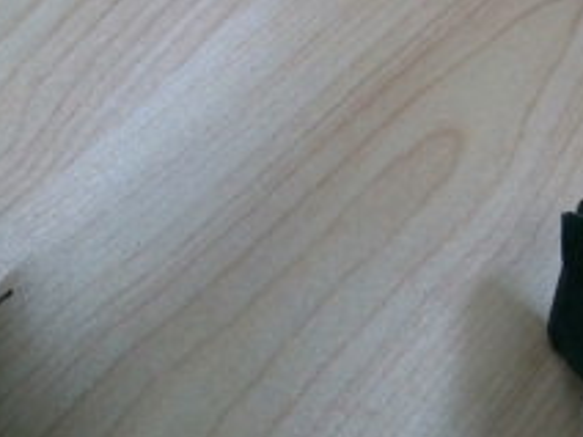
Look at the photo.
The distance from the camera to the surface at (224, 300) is 9.5cm.
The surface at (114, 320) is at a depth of 9.2cm.
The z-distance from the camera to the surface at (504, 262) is 10.5cm.
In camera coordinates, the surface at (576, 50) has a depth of 12.6cm.
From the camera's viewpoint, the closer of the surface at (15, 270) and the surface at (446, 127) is the surface at (15, 270).
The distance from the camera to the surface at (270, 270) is 9.9cm.
